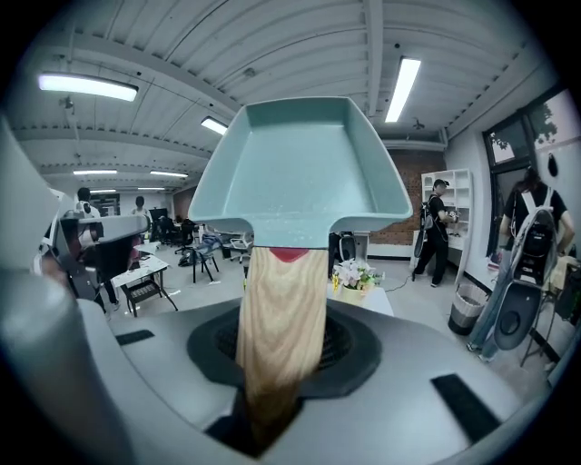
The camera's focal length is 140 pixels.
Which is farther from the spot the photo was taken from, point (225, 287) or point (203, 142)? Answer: point (203, 142)
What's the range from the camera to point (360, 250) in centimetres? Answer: 304 cm
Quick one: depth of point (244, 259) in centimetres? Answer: 352 cm
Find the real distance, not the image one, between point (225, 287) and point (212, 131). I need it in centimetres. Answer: 313 cm
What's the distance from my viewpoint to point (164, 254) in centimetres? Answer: 383 cm
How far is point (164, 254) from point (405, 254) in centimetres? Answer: 723 cm
